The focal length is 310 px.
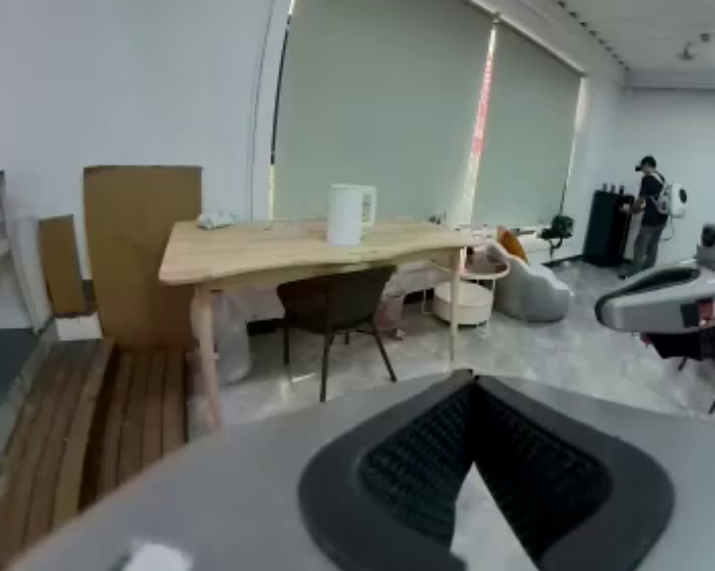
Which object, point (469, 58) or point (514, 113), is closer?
point (469, 58)

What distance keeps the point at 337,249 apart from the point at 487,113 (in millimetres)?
2129

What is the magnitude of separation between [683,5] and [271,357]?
13.884ft

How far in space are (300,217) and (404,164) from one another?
0.863 m

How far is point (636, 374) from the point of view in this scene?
1409mm

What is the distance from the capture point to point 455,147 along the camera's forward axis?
7.651 feet

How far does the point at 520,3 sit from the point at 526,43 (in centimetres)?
48.6

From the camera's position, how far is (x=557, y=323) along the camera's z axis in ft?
6.884

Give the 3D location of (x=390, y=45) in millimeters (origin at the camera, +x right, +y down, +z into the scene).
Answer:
(113, -1643, 1771)

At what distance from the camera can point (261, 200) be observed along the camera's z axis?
1740mm

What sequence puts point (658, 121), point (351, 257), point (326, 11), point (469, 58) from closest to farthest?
point (351, 257)
point (326, 11)
point (469, 58)
point (658, 121)

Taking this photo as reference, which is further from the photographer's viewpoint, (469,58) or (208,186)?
(469,58)

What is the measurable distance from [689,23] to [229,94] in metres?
3.891

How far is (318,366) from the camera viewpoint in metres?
1.825

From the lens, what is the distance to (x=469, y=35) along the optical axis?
1.923 meters

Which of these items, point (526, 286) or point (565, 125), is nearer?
point (526, 286)

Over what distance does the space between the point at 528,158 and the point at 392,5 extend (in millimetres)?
2090

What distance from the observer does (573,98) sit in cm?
268.6

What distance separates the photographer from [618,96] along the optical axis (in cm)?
276.3

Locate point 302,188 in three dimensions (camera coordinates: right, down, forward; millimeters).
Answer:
(-369, -600, 1975)

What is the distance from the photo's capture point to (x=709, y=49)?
3.837ft

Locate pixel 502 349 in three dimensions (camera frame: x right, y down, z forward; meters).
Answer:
(0.910, 0.452, 1.868)

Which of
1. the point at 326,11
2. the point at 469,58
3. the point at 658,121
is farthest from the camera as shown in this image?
the point at 658,121
